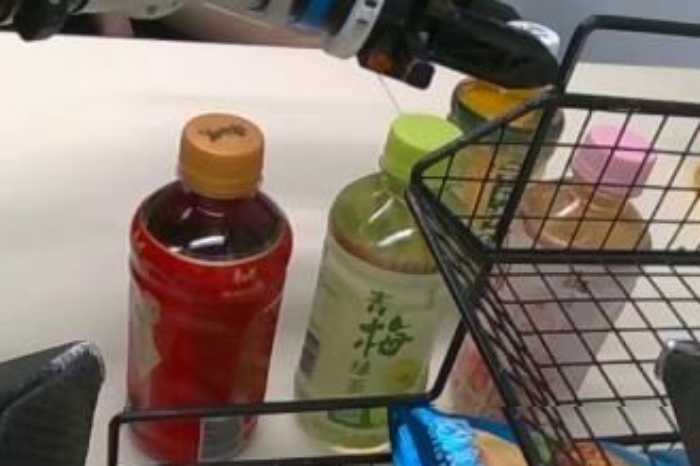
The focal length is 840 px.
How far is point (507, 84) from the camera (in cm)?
40.1
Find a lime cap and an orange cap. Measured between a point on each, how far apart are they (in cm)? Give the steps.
Lime cap: at (407, 132), depth: about 30.8 cm
Orange cap: at (222, 143), depth: about 28.2 cm
Difference in the image plane: about 6.6 cm
Depth difference = 30.8 - 28.2 = 2.6 cm
Total distance = sqrt(difference in the image plane^2 + depth difference^2) = sqrt(6.6^2 + 2.6^2) = 7.1 cm
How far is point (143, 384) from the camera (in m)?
0.337
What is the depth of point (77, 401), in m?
0.092
